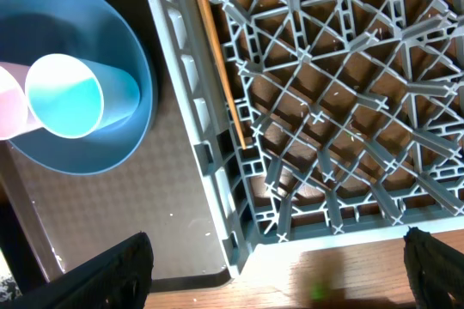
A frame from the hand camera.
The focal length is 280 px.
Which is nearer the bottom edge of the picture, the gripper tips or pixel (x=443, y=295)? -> pixel (x=443, y=295)
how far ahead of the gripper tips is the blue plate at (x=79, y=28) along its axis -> 28.0 cm
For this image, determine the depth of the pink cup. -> 26.9 cm
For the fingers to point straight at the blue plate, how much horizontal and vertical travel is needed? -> left by 22.7 cm, up by 7.0 cm
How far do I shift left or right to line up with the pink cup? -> left by 24.8 cm
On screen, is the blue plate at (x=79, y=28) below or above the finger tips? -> above
